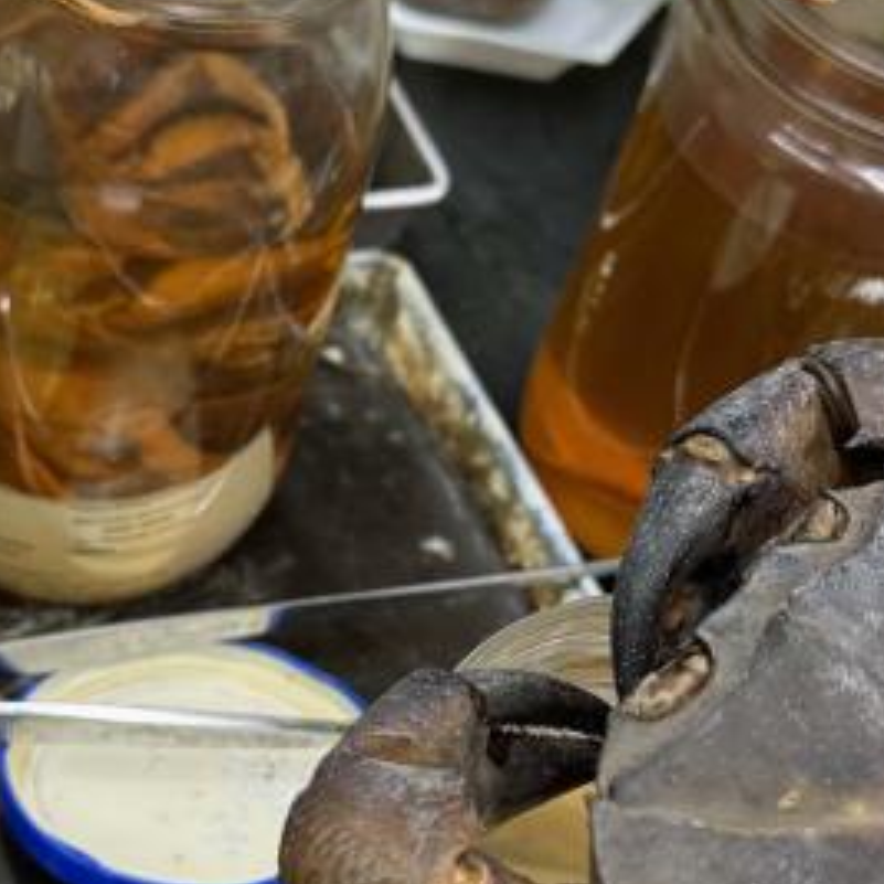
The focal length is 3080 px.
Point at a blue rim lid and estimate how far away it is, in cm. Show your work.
Position in the image: (120, 879)
Endpoints: (38, 865), (362, 706)
Apparent span = √((362 − 38)² + (865 − 706)²) = 361 px
Actual span ≈ 7.0 cm
Distance = focal length × actual span ÷ apparent span = 3080 × 7.0 ÷ 361 = 59.7 cm
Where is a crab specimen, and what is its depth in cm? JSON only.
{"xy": [769, 869], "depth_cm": 45.7}
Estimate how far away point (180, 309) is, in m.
0.615
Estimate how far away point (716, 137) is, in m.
0.673
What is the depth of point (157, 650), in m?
0.641
